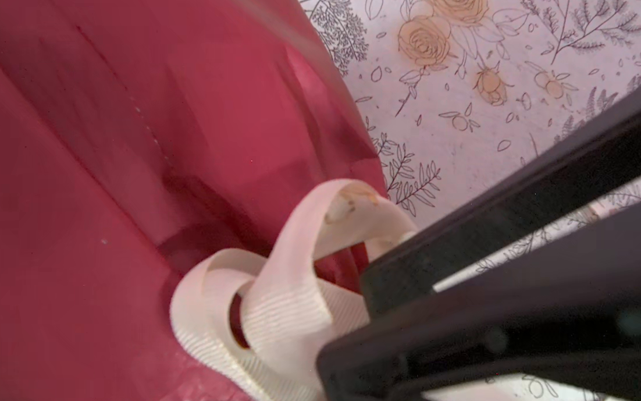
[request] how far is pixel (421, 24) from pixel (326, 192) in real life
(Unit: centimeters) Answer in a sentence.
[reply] They're about 14.5 cm apart.
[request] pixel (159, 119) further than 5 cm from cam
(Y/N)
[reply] Y
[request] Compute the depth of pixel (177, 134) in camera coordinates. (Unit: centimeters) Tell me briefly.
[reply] 11.1 cm.
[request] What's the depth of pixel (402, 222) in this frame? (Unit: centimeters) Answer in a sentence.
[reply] That's 9.6 cm.
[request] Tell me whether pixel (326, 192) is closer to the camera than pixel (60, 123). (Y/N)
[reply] Y
